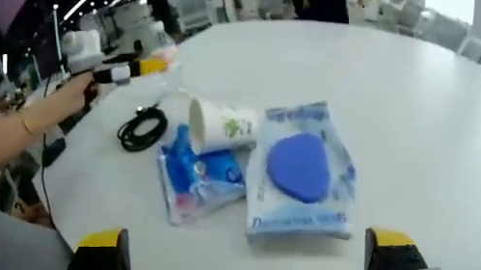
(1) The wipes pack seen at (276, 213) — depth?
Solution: About 19.4 cm.
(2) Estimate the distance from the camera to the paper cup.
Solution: About 24.0 cm.
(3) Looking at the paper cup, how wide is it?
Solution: About 5.3 cm.
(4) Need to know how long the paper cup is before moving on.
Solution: About 8.9 cm.
